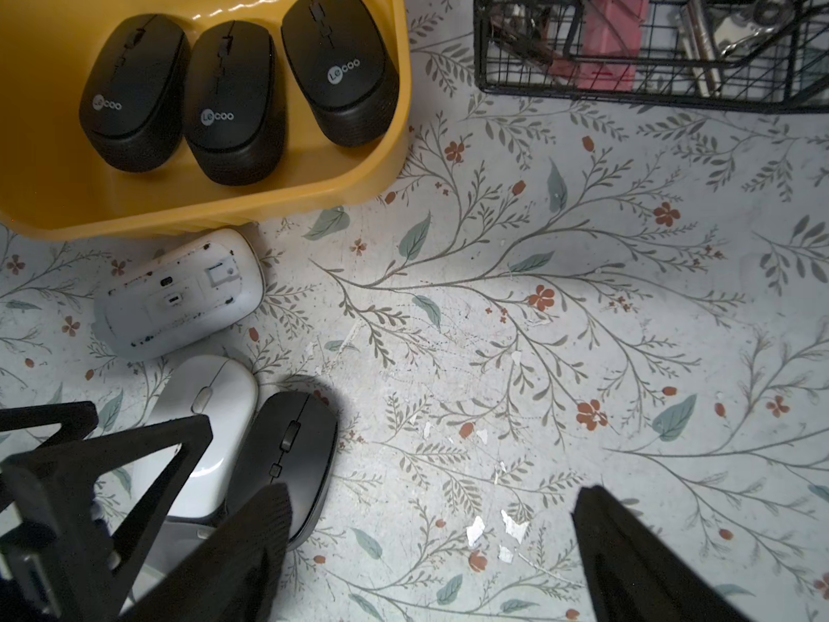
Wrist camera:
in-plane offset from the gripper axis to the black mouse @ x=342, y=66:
Left 6 cm / up 11 cm
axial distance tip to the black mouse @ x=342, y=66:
18 cm
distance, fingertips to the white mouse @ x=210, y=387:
20 cm
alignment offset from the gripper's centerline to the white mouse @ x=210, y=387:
Left 15 cm / down 6 cm
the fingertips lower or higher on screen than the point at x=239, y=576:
Higher
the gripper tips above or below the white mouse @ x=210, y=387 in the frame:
Below
